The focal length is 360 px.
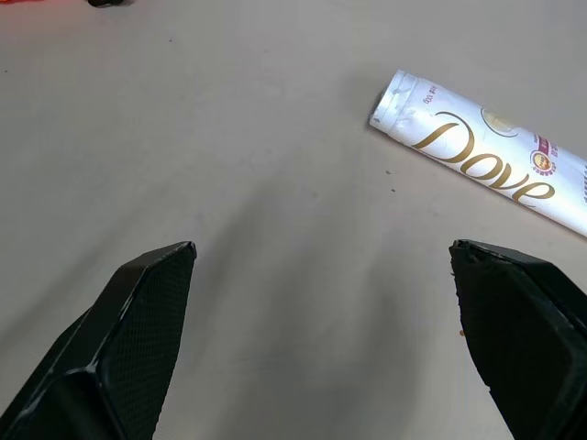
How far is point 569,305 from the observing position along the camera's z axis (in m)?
0.06

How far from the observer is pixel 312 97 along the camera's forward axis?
0.22m

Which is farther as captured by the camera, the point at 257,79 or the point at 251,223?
the point at 257,79

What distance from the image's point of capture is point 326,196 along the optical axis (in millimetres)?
180

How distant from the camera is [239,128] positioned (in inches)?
7.76

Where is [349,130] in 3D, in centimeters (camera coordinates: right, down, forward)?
(3.5, -5.1, 20.9)

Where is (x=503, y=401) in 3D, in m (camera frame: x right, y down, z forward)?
(0.044, 0.037, 0.073)

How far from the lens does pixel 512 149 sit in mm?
189

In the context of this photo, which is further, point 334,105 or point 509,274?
point 334,105

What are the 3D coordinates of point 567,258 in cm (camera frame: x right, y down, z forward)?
(14.1, 2.0, 18.1)

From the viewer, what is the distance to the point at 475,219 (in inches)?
7.34

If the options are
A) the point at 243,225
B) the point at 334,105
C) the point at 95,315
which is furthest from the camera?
the point at 334,105

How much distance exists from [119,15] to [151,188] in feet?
0.50

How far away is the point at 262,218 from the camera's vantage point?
16.8 cm

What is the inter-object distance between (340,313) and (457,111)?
128 millimetres

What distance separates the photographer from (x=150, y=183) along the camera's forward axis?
170mm

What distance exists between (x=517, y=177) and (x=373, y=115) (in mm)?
82

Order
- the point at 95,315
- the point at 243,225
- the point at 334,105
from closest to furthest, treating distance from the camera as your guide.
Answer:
the point at 95,315
the point at 243,225
the point at 334,105

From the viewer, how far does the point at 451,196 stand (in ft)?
0.63

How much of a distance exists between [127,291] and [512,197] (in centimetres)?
20.0

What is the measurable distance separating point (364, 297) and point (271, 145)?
0.09 m

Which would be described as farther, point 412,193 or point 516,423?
point 412,193
